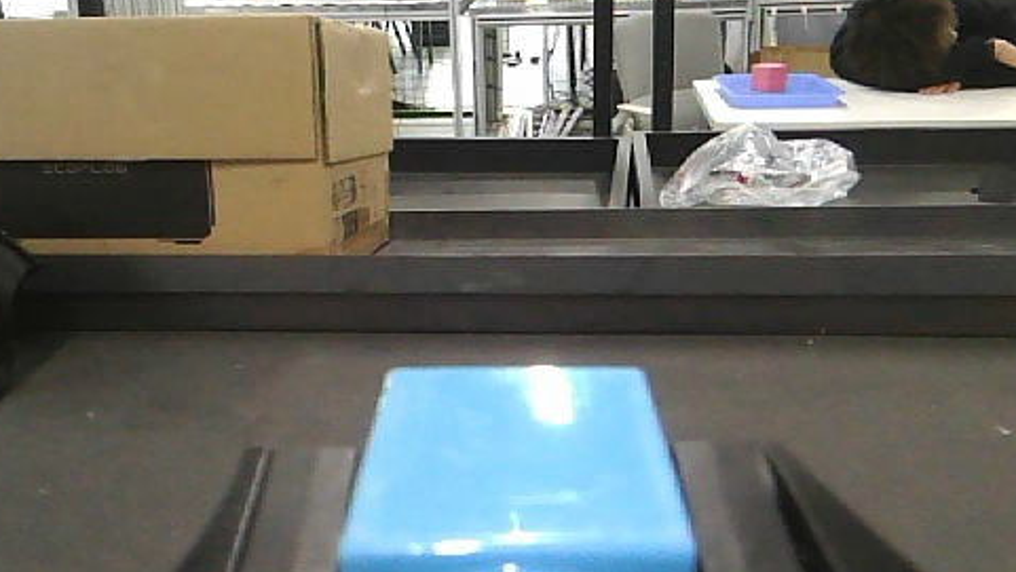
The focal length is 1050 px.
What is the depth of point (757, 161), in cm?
154.9
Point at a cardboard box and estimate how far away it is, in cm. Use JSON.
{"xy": [182, 134], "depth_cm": 94.8}
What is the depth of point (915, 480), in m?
0.693
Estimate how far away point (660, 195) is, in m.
1.559
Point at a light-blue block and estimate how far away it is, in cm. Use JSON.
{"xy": [520, 547], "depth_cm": 8.3}
